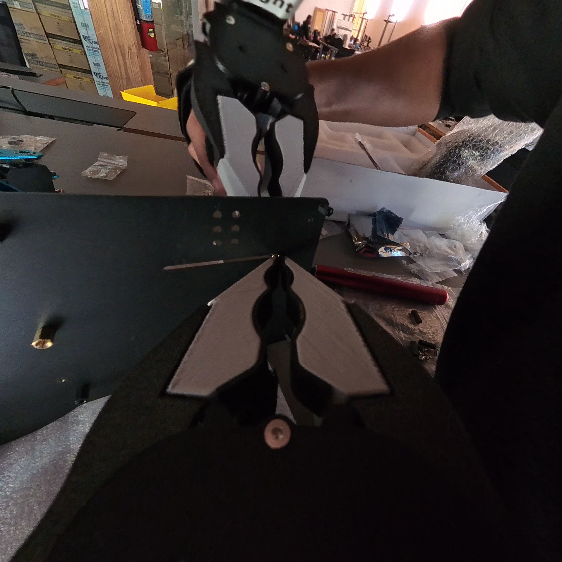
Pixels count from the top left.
Is the spot at pixel (233, 9) located more distant from the camera compared to the spot at pixel (366, 315)? True or false?
True.

What's the depth to the spot at pixel (247, 49)?
Approx. 157 mm.

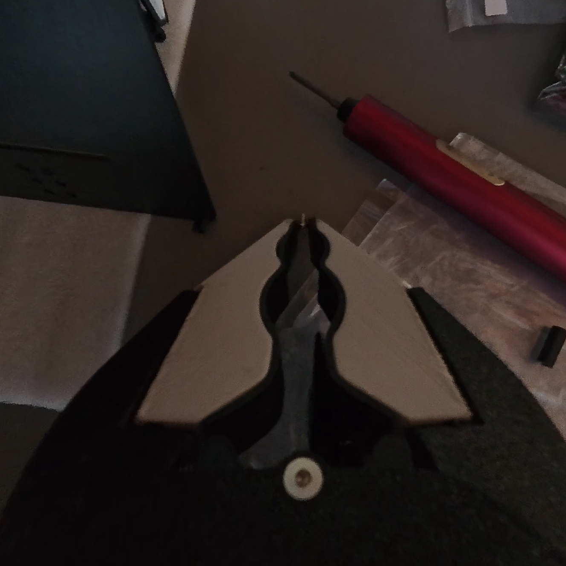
What's the depth to the spot at pixel (71, 545)?
Approx. 50 mm.

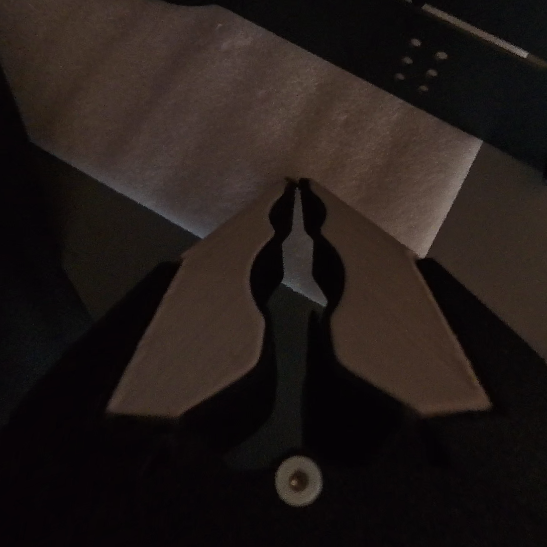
What's the depth to the spot at pixel (88, 236)?
Approx. 166 mm.

